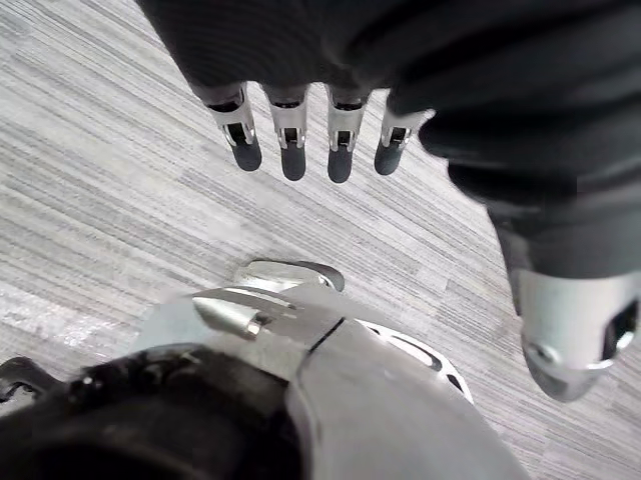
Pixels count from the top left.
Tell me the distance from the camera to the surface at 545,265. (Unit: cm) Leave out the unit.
7.4

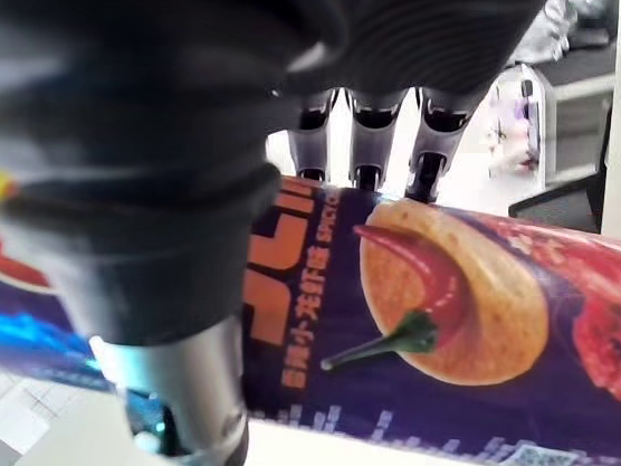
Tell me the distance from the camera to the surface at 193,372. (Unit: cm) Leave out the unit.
6.5

